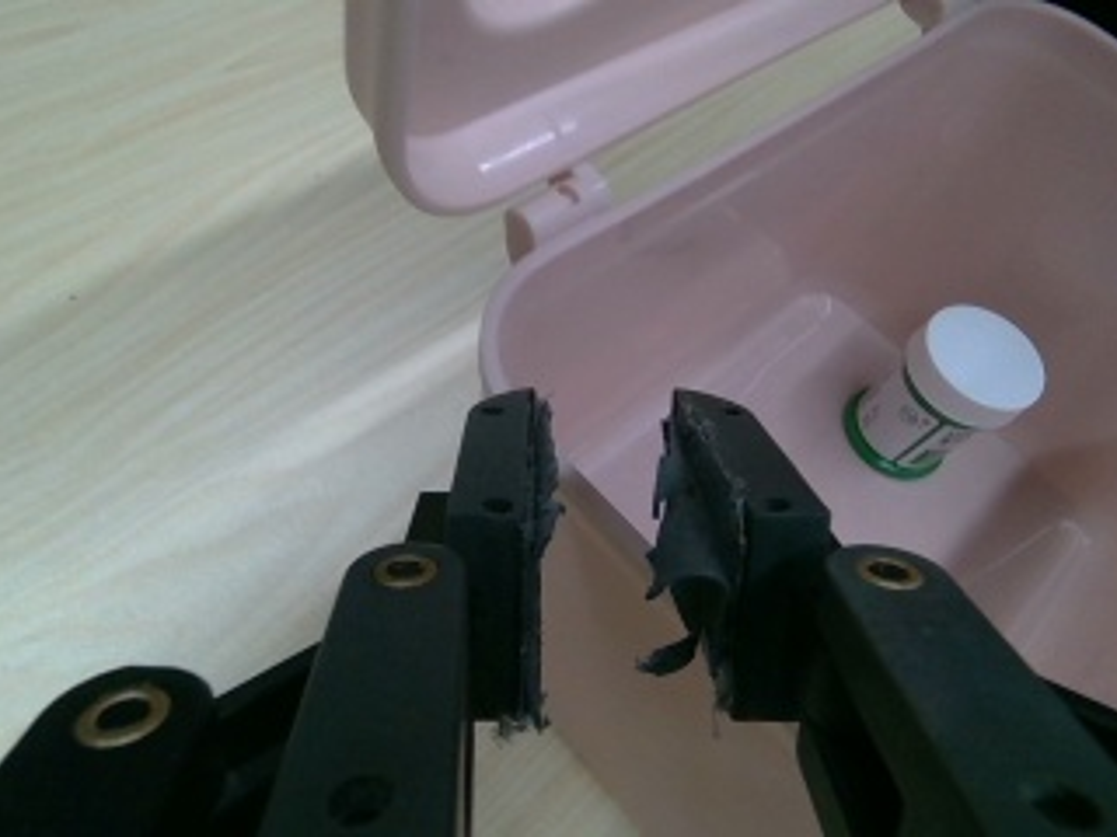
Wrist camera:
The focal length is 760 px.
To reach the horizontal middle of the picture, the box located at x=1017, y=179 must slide left.
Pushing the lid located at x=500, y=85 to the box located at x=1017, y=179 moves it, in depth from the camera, farther
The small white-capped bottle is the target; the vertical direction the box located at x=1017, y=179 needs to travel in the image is down.
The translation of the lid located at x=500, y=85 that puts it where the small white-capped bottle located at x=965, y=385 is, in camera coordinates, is 5 inches right, 2 inches down and 3 inches forward.
